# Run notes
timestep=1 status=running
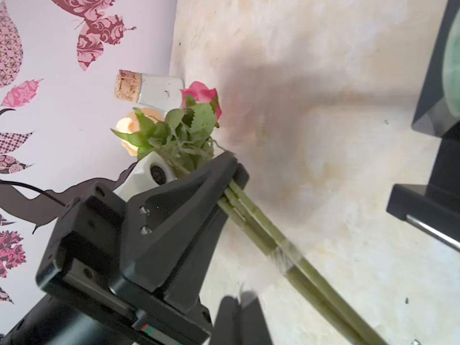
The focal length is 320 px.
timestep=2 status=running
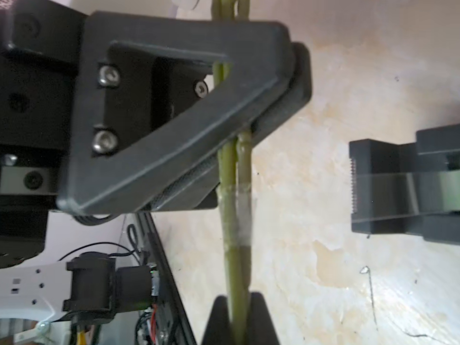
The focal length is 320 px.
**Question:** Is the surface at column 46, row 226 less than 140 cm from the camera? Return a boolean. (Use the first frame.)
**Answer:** True

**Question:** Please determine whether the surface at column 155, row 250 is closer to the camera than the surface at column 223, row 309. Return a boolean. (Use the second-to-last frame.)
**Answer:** False

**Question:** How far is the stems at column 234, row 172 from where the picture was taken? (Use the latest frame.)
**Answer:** 9.1 cm

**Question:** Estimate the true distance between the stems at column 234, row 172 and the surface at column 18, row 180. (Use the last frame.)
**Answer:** 7.5 cm

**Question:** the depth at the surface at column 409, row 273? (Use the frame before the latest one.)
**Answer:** 18.9 cm

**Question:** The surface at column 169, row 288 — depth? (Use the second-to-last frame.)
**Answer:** 17.7 cm

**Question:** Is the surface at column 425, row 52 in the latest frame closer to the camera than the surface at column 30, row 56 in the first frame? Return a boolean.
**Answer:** True

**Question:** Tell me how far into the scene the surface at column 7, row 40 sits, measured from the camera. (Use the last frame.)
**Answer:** 10.0 cm

